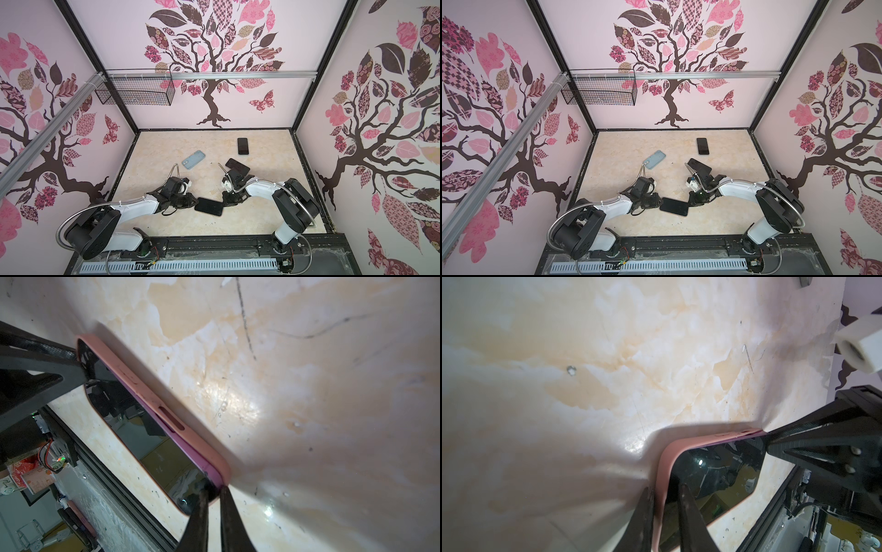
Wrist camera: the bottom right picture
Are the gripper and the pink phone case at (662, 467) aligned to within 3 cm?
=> yes
